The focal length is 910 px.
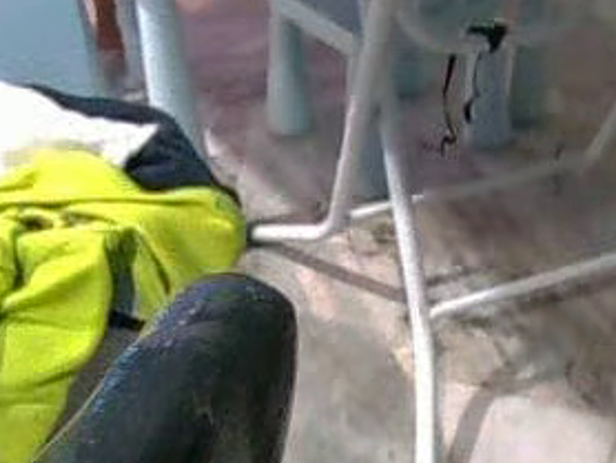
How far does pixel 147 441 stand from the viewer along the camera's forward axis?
67 millimetres

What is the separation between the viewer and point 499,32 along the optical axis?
1030 mm

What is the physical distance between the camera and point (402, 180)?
1009 mm

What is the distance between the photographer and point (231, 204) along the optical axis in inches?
17.58

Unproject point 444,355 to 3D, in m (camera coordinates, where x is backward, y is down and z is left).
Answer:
(-1.195, 0.168, -0.183)

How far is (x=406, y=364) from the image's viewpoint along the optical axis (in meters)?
1.19

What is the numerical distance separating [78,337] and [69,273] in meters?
0.03

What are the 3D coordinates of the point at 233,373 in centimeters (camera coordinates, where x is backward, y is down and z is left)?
(-7.9, 1.2, 0.6)

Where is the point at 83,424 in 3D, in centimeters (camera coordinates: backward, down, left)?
(-7.1, 1.5, 1.7)

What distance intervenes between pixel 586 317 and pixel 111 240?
960 millimetres

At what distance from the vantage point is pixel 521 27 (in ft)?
3.42

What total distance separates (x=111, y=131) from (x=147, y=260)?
10.6 cm

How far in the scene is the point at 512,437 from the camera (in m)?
1.07

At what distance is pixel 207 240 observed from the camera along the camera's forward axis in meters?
0.44

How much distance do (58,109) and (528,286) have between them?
28.95 inches

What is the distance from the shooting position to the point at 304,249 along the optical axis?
139.6 cm
